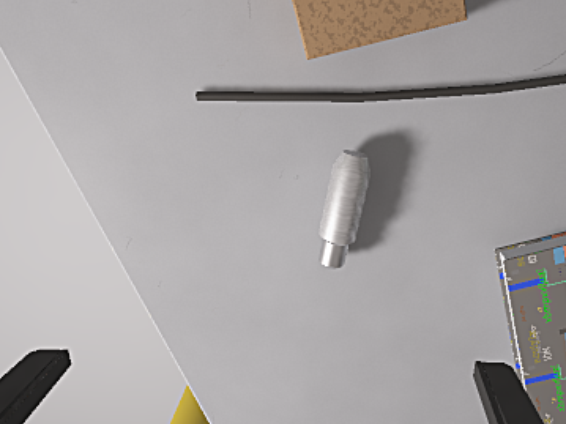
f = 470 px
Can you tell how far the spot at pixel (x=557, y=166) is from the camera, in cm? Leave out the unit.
18.8
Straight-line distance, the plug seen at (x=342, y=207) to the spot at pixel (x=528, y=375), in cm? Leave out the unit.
12.4
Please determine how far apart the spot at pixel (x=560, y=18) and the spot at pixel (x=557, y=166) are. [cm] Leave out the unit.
6.0
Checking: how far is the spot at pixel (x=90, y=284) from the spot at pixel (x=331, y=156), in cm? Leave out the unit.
98.9
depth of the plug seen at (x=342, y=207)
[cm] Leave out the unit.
18.8
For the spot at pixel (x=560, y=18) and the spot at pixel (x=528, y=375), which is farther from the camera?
spot at pixel (x=528, y=375)
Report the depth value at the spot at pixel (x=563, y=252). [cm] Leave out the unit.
18.7
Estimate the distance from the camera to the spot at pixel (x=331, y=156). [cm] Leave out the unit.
19.8
